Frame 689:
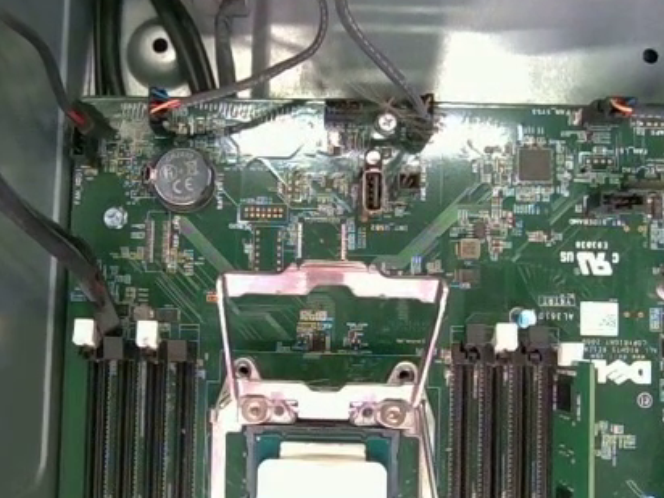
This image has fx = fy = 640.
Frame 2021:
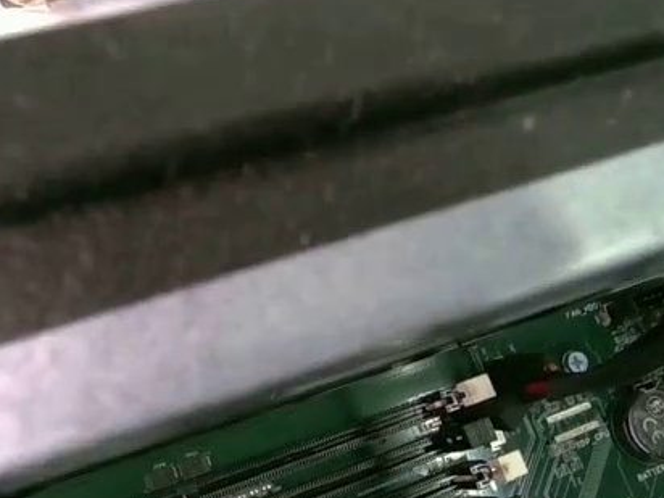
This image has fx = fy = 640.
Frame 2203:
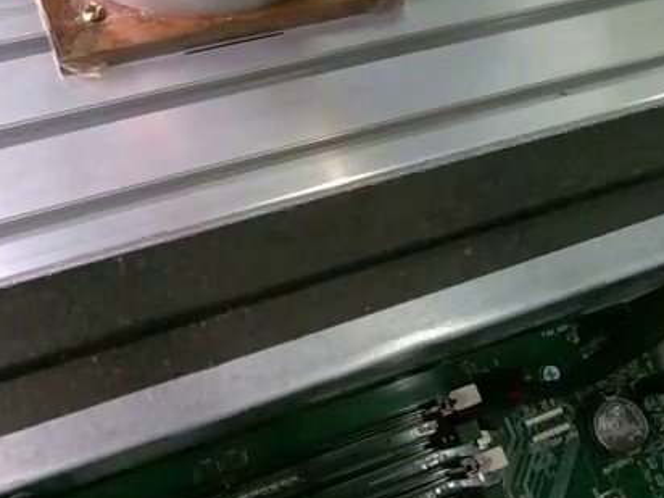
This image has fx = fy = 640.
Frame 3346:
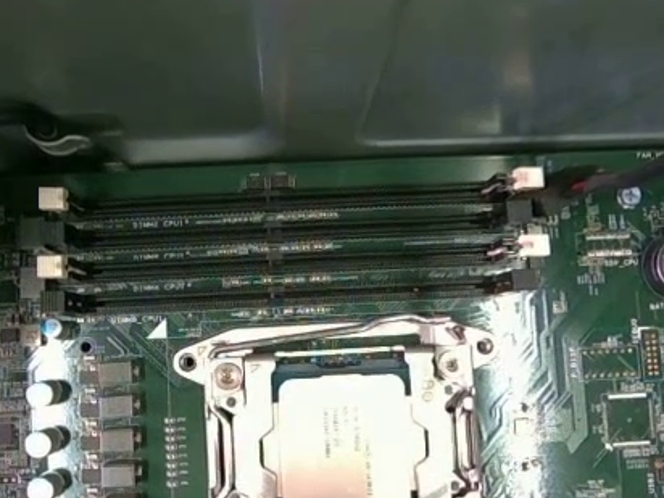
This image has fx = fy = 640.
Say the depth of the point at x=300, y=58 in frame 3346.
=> Close to 0.148 m.
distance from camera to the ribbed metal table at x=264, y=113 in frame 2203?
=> 0.274 m or so.
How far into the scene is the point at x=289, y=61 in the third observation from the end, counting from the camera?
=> Estimated at 0.030 m.
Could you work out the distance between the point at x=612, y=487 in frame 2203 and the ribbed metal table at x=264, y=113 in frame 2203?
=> Around 0.195 m, point to point.
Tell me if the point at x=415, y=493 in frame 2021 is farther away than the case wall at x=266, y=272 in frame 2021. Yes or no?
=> yes
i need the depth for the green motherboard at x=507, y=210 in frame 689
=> Approximately 0.225 m.
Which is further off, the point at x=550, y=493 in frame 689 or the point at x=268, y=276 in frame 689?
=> Farther: the point at x=550, y=493 in frame 689
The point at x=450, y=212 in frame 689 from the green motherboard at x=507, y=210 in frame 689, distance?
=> About 0.020 m apart.
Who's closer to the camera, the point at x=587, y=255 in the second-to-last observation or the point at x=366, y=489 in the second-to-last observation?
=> The point at x=587, y=255 in the second-to-last observation is nearer the lens.
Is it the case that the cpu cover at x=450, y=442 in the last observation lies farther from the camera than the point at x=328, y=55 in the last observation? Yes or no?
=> yes
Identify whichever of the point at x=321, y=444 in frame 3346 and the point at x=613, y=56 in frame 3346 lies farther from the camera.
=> Looks like the point at x=321, y=444 in frame 3346.
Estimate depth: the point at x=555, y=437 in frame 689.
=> About 0.208 m.
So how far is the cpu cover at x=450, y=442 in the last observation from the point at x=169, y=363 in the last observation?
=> 0.089 m or so.
